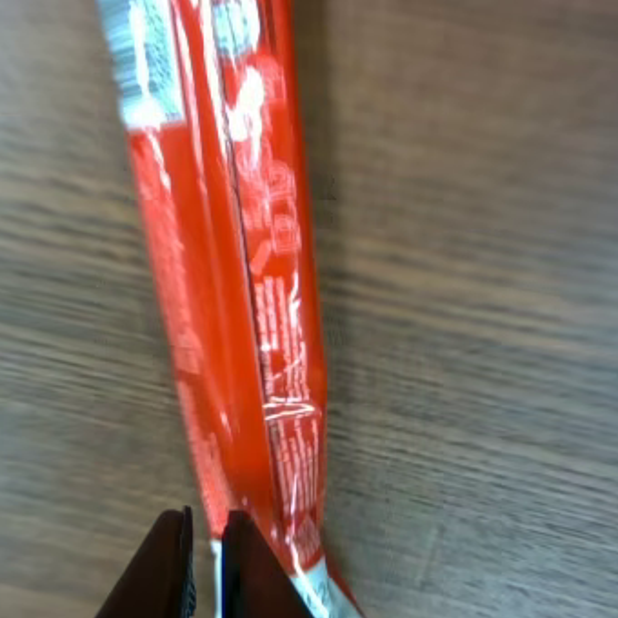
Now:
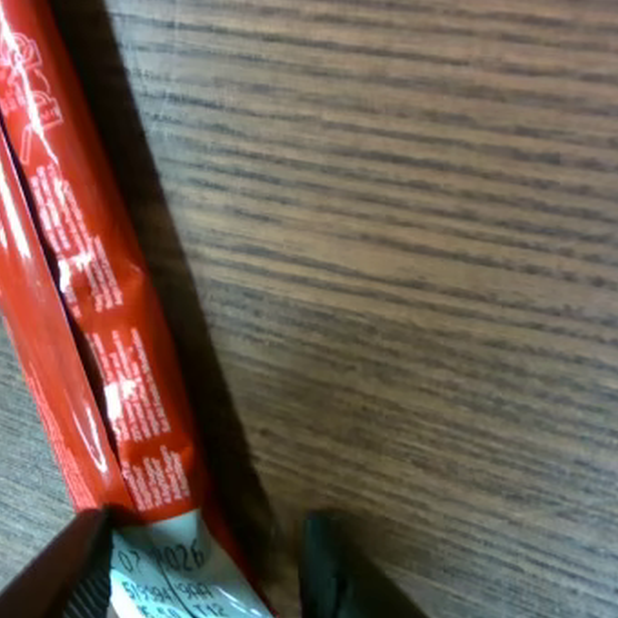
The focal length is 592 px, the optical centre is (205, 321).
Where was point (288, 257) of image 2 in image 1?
[519, 312]
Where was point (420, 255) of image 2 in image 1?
out of view
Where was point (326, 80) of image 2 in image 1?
[567, 174]
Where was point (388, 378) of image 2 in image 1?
[589, 401]
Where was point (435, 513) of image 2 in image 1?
[614, 497]
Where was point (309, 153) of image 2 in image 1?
[547, 230]
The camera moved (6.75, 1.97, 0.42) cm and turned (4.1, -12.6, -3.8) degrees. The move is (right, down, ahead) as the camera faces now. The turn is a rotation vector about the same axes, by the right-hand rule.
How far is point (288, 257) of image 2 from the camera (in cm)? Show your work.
Same point in image 1: (519, 312)
Lens distortion: small
Without the rotation = (519, 312) rotated by (-4.1, 12.6, 3.8) degrees = (711, 386)
Shift in x = 711 - 288 = 423 px
Pixels from centre = 711 - 205 = 506 px
Depth = (focal length * move right - pixels from centre * move ahead) / shift = (592 * 6.75 - 506 * 0.42) / 423 = (3996 - 212.52) / 423 = 3783.48 / 423 = 8.9 cm
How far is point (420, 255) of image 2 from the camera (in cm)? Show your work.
Same point in image 1: out of view, so can't triangulate
Depth ≈ 8.2 cm
